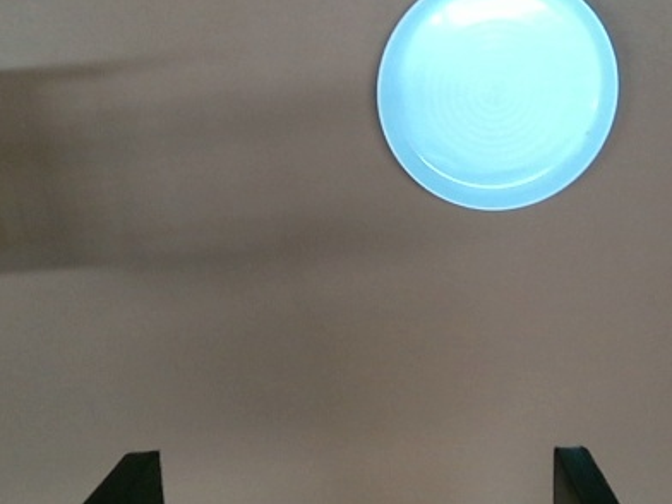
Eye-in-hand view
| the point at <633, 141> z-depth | 513 mm |
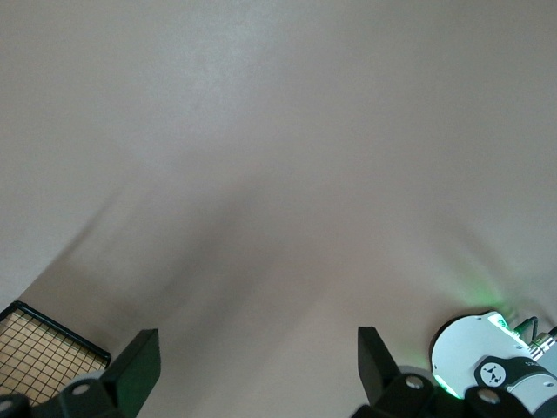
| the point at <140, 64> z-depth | 435 mm |
